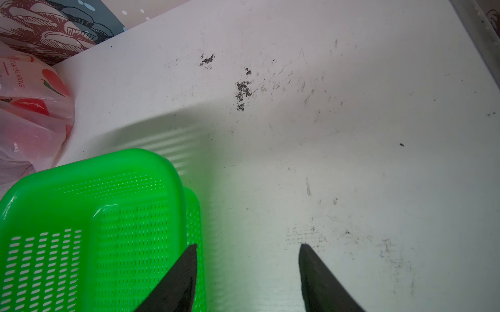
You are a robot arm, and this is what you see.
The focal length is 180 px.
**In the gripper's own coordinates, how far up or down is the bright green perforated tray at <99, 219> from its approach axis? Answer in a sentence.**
In gripper coordinates, the vertical correction needed to align with the bright green perforated tray at <99, 219> is 13.1 centimetres down.

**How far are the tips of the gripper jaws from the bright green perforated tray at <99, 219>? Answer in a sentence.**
The bright green perforated tray at <99, 219> is located 31.8 centimetres from the end effector's fingertips.

